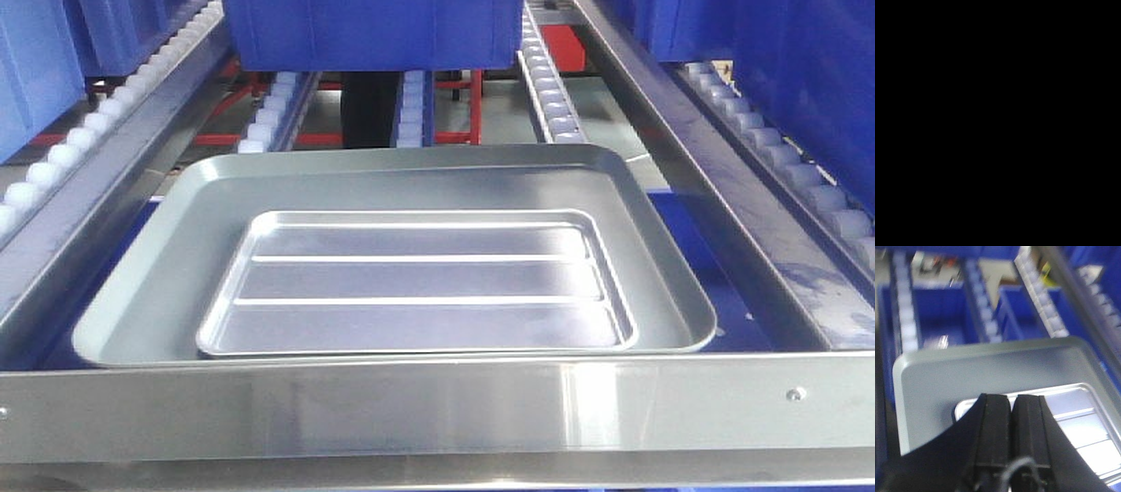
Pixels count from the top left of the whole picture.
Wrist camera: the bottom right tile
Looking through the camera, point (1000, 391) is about 15.5 in away.
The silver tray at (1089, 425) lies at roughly 15.7 in from the camera.
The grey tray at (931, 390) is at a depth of 14.2 in.
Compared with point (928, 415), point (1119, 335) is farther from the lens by 8.1 in.
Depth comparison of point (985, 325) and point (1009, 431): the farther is point (985, 325).
